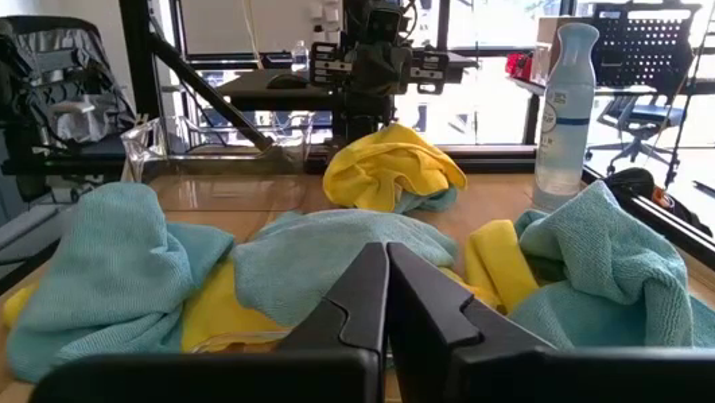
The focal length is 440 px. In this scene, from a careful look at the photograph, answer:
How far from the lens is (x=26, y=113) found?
0.74 metres

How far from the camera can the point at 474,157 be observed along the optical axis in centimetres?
79.9

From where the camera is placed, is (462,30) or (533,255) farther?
(462,30)

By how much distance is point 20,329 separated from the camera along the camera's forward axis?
333 millimetres

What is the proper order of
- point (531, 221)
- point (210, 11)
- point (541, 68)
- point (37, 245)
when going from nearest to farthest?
point (531, 221) < point (37, 245) < point (541, 68) < point (210, 11)

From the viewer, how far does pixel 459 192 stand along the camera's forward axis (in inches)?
26.90

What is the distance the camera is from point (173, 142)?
718mm

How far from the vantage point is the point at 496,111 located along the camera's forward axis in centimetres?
347.7

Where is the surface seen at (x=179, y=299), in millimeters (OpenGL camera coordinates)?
(-150, -83, -368)

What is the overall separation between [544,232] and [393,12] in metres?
0.36

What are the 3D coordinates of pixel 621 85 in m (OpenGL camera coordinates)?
(1.445, 0.636, -2.384)

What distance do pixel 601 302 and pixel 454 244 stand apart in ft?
0.44

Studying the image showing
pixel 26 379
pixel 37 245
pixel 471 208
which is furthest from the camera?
pixel 471 208

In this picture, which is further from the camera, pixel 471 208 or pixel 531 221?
pixel 471 208

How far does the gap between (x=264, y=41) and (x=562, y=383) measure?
344.5cm

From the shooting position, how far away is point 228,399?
1.38 inches

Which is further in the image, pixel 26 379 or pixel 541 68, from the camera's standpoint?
pixel 541 68

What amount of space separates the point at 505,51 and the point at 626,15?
1.34 m

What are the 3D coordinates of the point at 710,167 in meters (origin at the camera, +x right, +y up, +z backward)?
(2.786, 0.268, -3.466)

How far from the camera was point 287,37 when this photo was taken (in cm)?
314.7

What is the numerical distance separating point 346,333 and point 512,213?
58.4 centimetres

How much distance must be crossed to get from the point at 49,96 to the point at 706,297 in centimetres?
100.8

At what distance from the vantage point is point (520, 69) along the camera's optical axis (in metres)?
3.25
